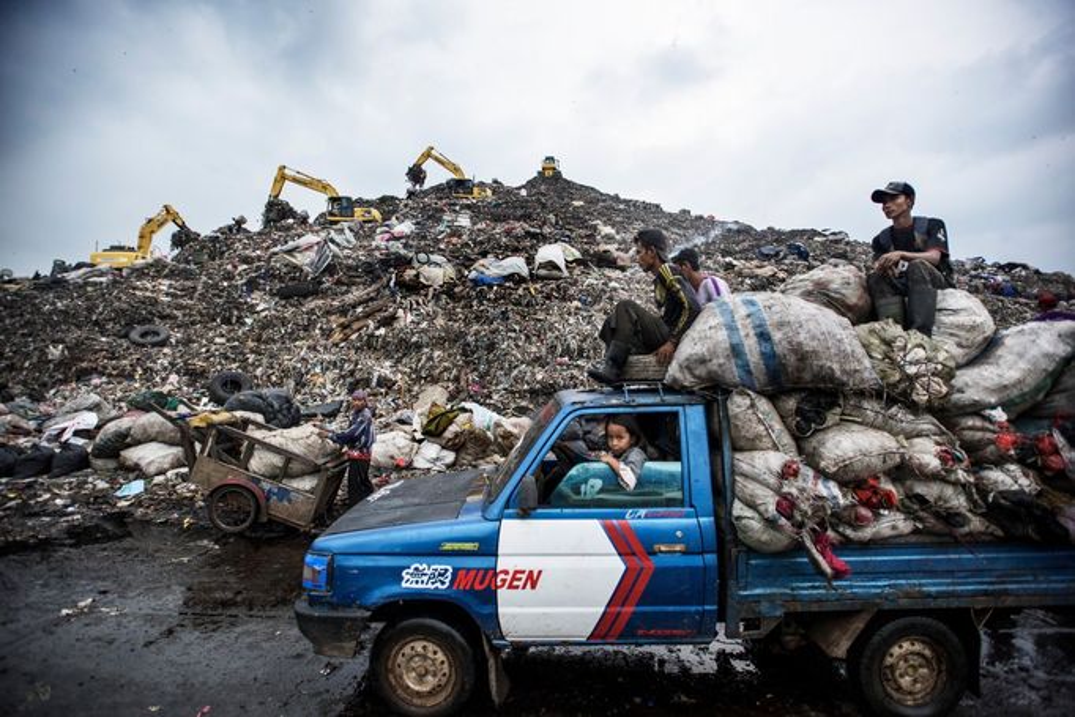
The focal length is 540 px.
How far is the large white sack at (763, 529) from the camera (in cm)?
276.0
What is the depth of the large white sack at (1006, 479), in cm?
283.6
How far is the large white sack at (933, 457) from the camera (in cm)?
280.9
